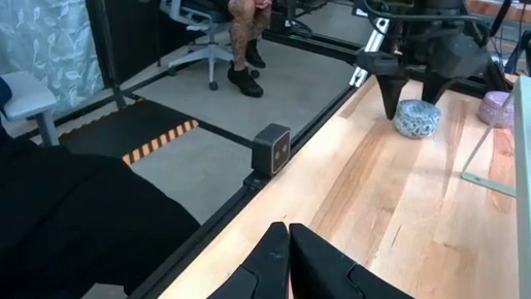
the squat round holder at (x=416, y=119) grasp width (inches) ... 2.4
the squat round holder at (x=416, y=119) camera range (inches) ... 19.1
